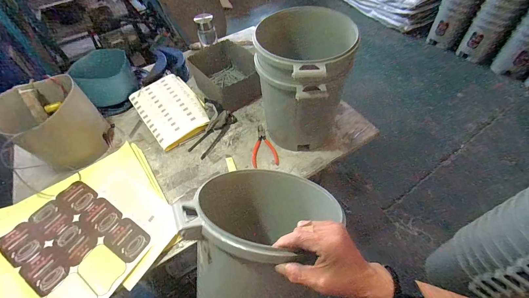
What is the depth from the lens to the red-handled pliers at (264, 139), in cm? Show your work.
Edges: (259, 125), (278, 165)
Actual size across the view: about 13.8 cm
Apparent size = sqrt((278 - 259)^2 + (165 - 125)^2) = 44 px
Focal length: about 250 px
Distance from the camera = focal length * actual size / apparent size = 250 * 13.8 / 44 = 78.4 cm
